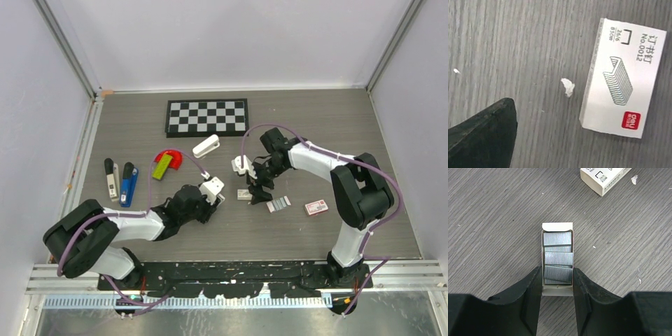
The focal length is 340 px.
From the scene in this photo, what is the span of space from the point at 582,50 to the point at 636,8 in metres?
0.036

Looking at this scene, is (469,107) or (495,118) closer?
(495,118)

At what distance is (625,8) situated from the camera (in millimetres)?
169

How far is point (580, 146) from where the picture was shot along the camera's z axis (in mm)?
186

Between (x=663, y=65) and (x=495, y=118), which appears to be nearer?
(x=495, y=118)

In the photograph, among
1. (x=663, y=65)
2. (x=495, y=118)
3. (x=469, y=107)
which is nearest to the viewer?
(x=495, y=118)

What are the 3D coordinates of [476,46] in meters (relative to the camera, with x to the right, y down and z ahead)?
(-0.045, -0.021, 0.189)

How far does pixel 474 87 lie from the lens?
0.193 meters

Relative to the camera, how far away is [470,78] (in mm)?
192

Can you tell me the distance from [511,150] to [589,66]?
0.060 metres

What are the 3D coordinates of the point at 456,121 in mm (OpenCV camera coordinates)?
(-57, 21, 198)

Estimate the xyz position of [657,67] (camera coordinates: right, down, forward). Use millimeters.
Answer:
(47, -8, 156)

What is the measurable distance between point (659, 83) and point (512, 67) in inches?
3.13

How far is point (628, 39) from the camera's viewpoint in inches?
6.05

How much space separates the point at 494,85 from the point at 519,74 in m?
0.016

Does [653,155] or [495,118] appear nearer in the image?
[495,118]

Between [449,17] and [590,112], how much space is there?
0.094 metres

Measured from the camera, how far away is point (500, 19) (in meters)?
0.184

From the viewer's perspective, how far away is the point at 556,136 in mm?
187

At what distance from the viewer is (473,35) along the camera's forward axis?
188mm

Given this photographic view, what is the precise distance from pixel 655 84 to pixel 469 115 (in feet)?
0.342

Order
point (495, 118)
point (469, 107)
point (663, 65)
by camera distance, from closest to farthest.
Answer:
point (495, 118) < point (663, 65) < point (469, 107)

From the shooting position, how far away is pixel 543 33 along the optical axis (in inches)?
7.09
